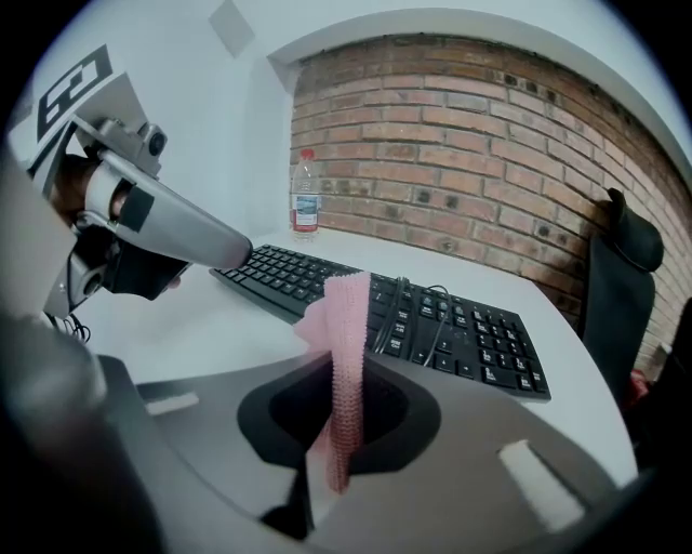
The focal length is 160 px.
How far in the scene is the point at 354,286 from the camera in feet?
0.332

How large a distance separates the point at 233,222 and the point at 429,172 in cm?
63.3

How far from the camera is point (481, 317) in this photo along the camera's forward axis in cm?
15.2

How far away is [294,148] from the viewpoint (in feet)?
1.744

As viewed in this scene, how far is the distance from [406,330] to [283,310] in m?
0.123

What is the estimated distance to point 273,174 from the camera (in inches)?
21.30

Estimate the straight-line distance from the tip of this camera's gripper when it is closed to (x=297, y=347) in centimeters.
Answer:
5.9

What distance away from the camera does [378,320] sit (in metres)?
0.151

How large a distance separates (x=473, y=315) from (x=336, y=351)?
0.549 feet

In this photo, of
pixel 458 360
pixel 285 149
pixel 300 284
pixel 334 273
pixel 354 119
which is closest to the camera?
pixel 458 360

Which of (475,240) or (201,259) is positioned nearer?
(201,259)

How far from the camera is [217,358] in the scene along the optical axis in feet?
0.391

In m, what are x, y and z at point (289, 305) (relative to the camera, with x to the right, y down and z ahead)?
(-0.060, 0.036, 0.163)

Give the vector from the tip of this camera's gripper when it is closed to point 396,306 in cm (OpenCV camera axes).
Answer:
(5.9, -1.6, 6.0)

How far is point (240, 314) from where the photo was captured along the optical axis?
174mm

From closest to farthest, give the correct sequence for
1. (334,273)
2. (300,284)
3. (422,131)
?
1. (300,284)
2. (334,273)
3. (422,131)

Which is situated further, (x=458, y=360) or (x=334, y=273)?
(x=334, y=273)

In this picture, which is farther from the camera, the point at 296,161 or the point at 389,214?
the point at 296,161

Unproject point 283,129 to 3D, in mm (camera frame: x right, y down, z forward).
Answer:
(-242, -549, 490)

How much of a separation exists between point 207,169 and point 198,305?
455 mm

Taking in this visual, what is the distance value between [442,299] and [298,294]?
0.567ft

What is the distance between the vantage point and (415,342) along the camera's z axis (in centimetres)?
12.9

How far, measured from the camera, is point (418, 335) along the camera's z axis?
0.136 m

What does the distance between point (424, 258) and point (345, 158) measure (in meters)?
0.396

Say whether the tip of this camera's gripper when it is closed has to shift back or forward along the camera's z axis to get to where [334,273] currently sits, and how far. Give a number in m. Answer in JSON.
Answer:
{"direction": "forward", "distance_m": 0.118}

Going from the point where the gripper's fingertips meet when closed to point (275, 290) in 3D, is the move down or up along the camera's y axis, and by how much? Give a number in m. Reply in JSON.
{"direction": "up", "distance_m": 0.030}

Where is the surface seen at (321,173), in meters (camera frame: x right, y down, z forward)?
(-0.088, -0.346, 0.526)
